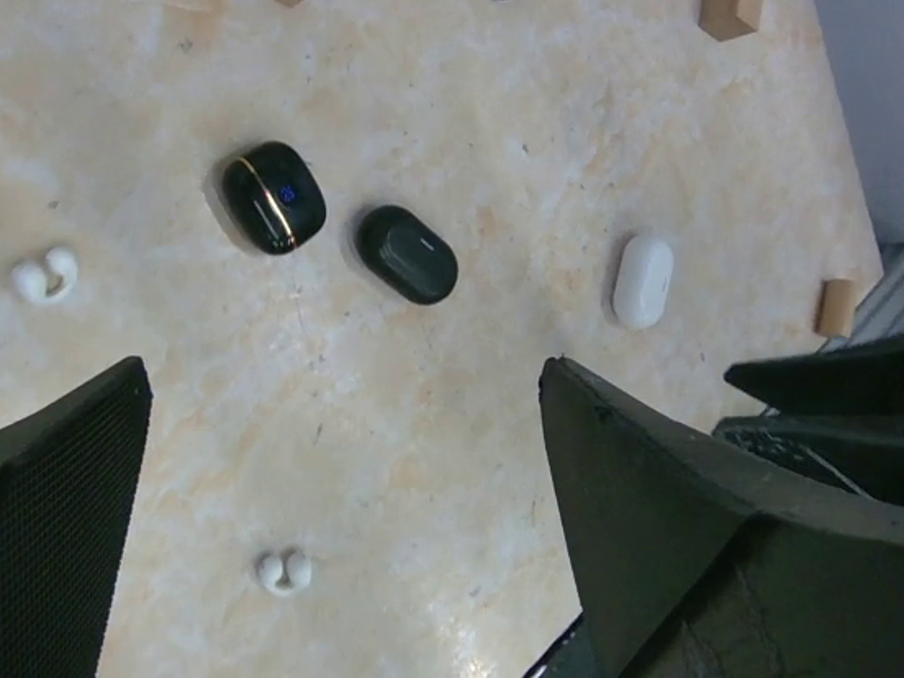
which one closer to camera, the plain black case at (408, 253) or the white case at (642, 282)?
The plain black case.
Determine the distance from the white case at (642, 282) to the plain black case at (408, 253). Round it.
8 inches.
What's the z-distance of the gold-rimmed black case at (272, 197) from the camera? Round it.
13 inches.
Could a parallel gripper set to 2.5 inches close around the white case at (642, 282)? Answer yes or no.
Yes.
